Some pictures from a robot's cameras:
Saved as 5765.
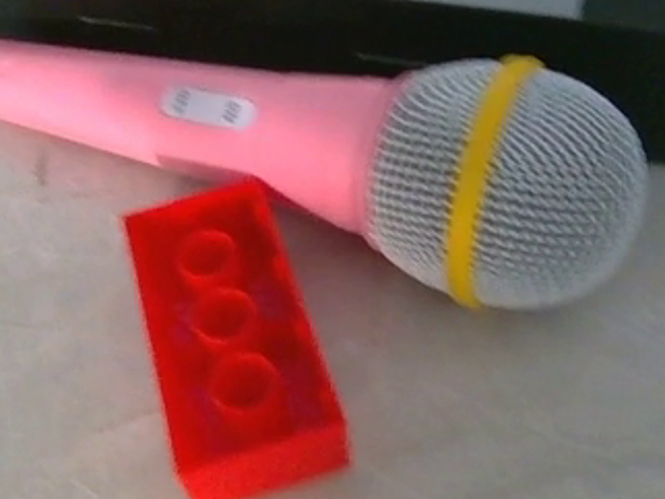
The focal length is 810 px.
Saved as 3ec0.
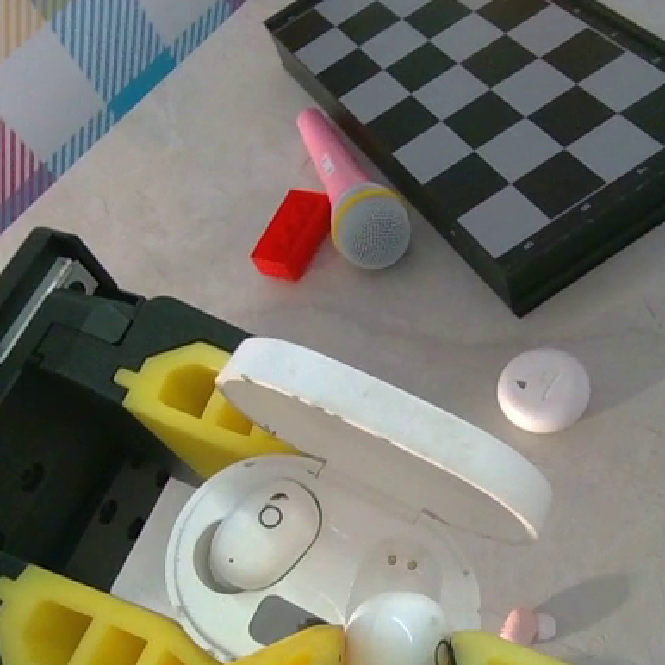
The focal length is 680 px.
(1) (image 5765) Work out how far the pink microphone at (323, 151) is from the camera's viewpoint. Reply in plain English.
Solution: The pink microphone at (323, 151) is at a depth of 6.7 in.
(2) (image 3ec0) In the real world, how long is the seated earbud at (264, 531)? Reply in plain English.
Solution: In real life, the seated earbud at (264, 531) is about 0.9 in long.
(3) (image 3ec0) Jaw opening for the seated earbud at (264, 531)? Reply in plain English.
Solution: The seated earbud at (264, 531) is roughly 0.6 in across.
